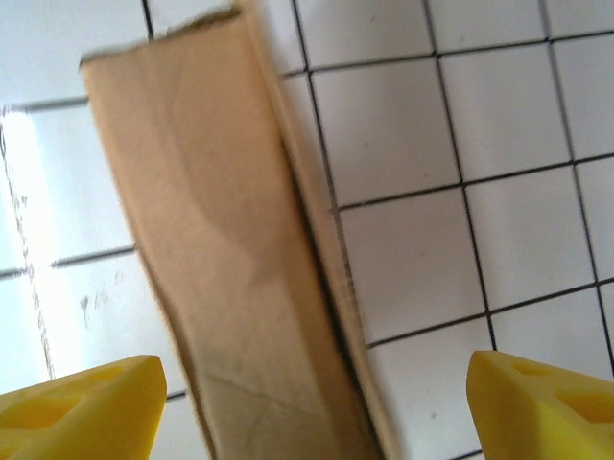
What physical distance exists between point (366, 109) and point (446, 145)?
66mm

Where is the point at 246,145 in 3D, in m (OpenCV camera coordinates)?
(-0.016, -0.024, 0.101)

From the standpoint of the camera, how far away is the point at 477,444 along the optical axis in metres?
0.28

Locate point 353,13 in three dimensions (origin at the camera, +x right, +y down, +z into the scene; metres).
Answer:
(0.034, -0.160, 0.274)

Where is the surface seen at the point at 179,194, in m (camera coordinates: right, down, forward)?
(-0.034, -0.011, 0.101)

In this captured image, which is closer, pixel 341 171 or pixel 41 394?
pixel 41 394

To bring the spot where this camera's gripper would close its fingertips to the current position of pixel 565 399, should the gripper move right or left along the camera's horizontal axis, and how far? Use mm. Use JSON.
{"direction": "right", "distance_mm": 44}

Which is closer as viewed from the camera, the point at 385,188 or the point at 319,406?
the point at 319,406

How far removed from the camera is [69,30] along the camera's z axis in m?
0.24

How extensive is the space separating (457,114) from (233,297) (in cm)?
25.1

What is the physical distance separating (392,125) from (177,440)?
0.863 ft

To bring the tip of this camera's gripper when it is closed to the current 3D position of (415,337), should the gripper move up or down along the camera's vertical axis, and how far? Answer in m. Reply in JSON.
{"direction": "down", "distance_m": 0.041}

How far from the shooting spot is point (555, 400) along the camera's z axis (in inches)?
2.57

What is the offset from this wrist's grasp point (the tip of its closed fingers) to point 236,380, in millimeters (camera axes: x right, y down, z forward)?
(-21, 6, 11)

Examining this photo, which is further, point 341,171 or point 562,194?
point 562,194

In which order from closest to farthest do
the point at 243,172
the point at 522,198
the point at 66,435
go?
1. the point at 66,435
2. the point at 243,172
3. the point at 522,198

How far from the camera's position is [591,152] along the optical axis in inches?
11.97

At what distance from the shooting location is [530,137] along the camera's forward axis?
0.969ft

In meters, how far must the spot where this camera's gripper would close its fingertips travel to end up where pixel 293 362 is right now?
0.01

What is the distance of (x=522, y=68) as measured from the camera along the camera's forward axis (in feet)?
0.97

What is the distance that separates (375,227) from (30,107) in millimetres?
239

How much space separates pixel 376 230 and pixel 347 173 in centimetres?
4.5

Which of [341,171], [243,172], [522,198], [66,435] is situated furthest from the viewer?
[522,198]

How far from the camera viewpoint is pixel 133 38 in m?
0.25

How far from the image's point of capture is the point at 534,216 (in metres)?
0.29

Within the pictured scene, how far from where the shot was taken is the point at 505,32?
29.4 cm
